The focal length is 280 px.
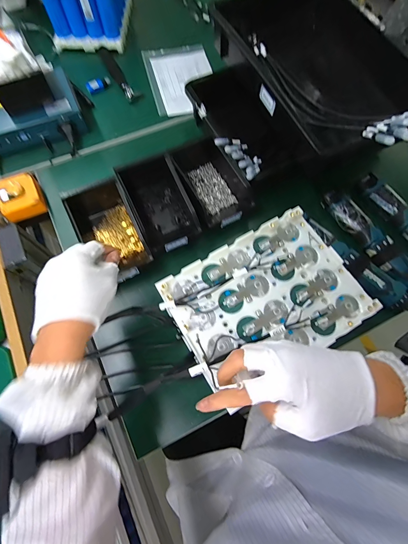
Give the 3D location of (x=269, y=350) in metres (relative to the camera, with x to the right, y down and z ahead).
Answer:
(0.064, 0.078, 0.278)

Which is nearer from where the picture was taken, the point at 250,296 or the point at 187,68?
the point at 250,296

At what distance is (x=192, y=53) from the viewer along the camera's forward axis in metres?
0.735

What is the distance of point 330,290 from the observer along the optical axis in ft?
1.229

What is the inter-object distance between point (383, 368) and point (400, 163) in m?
0.544

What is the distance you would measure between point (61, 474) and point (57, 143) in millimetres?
631

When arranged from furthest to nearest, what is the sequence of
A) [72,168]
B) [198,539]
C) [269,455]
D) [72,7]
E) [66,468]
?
[72,7]
[72,168]
[198,539]
[269,455]
[66,468]

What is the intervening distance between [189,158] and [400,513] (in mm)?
625

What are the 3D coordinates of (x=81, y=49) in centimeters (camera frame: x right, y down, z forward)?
(-32.2, -58.3, 73.7)

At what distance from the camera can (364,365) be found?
10.77 inches

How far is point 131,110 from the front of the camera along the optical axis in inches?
26.45

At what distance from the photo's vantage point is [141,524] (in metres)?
0.631

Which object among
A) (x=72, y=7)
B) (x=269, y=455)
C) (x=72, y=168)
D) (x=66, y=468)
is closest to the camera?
(x=66, y=468)

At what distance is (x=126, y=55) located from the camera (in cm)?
74.0

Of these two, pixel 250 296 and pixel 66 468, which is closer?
pixel 66 468

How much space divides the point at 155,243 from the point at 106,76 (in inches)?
18.98

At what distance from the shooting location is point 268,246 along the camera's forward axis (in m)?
0.389

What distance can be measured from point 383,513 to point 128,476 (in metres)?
0.594

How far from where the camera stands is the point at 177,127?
646mm

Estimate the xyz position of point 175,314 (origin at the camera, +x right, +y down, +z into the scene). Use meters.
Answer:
(-0.036, 0.053, 0.355)

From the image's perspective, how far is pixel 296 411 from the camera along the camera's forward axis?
0.864 feet

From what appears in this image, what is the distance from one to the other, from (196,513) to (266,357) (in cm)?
42.8

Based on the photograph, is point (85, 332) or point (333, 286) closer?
point (85, 332)
